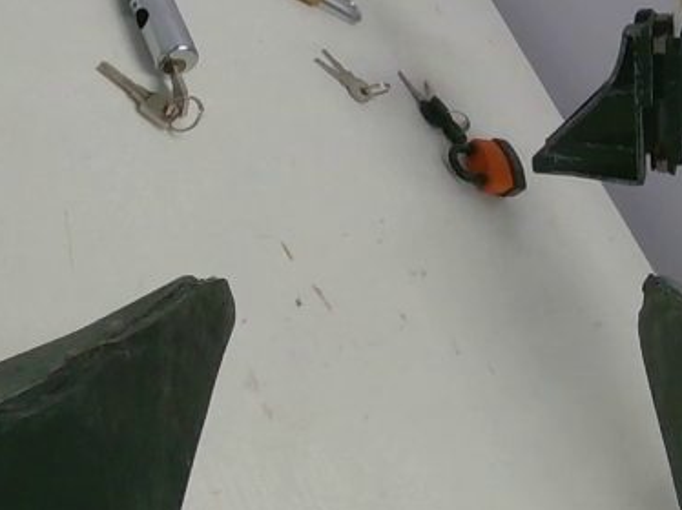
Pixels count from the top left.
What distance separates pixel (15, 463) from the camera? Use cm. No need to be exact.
Roughly 8 centimetres from the viewpoint.
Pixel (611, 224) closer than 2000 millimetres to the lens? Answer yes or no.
yes
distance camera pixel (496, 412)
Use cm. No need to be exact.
40 centimetres or so.
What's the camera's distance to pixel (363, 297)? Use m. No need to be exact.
Approximately 0.38 metres.
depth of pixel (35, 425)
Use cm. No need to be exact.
Estimated at 9 centimetres.
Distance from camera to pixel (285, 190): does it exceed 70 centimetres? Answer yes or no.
no
